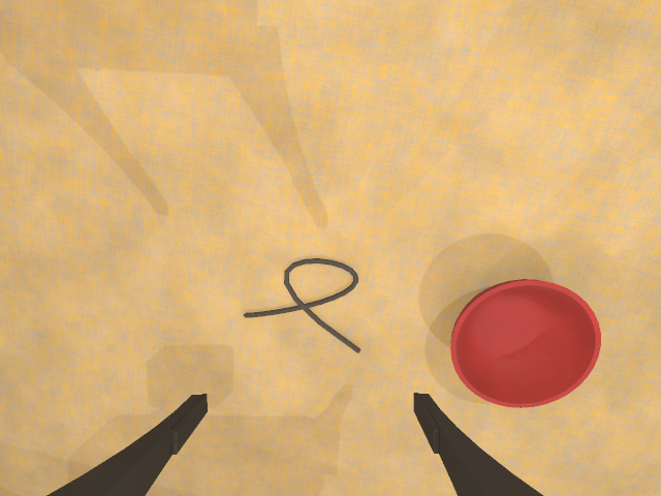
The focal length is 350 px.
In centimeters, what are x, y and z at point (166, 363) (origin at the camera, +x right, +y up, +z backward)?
(-12.8, -9.0, -27.0)

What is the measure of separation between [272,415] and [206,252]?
13.9cm

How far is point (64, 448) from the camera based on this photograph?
30.4 cm

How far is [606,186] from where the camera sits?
0.676 ft

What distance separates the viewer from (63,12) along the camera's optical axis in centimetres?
21.3

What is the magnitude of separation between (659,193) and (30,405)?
490 mm

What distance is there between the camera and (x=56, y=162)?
0.238 m

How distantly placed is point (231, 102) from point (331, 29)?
2.89 inches

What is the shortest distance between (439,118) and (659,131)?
0.402ft

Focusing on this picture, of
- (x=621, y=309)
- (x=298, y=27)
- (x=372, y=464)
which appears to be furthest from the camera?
(x=372, y=464)

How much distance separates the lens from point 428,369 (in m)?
0.248

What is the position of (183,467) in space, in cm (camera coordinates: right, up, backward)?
(-12.6, -18.8, -29.6)

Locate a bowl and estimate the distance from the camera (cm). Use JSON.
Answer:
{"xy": [525, 343], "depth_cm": 23.2}

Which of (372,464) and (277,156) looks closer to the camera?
(277,156)

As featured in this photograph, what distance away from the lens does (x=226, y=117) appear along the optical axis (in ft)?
0.718

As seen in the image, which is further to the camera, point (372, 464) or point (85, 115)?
point (372, 464)

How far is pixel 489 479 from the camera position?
93 mm

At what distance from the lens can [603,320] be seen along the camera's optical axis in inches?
8.91
